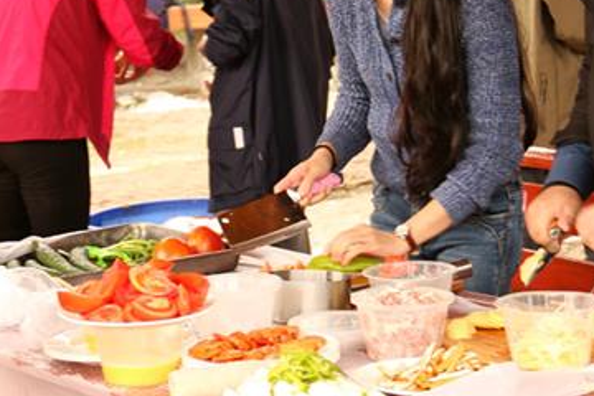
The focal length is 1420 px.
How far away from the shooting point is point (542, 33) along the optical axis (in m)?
5.70

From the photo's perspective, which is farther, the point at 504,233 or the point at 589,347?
the point at 504,233

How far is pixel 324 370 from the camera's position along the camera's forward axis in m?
2.10

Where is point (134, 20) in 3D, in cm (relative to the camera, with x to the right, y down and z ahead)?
(-56, -61, 488)

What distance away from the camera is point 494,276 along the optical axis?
306 centimetres

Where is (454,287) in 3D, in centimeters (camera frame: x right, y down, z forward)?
(31, 18, 284)

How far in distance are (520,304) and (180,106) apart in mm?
11026

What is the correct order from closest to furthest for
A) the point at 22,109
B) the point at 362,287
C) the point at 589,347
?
the point at 589,347 < the point at 362,287 < the point at 22,109

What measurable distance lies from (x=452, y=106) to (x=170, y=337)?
95cm

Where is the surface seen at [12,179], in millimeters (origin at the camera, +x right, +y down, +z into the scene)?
(-981, -66, 4931)

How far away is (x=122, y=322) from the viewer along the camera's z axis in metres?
2.25

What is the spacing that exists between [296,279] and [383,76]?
608 millimetres

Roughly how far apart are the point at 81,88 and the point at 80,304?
2626 mm

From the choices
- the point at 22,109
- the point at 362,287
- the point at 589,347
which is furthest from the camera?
the point at 22,109

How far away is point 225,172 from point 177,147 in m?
5.86

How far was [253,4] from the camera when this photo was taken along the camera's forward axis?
5.23m

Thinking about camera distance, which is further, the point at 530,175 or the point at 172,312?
the point at 530,175

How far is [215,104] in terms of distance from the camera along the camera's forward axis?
5366 mm

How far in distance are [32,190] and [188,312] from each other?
265 cm

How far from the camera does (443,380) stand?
2.15 metres

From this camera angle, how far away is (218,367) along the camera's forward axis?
2.19 metres

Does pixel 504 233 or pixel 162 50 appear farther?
pixel 162 50

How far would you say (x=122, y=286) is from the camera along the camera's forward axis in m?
2.36
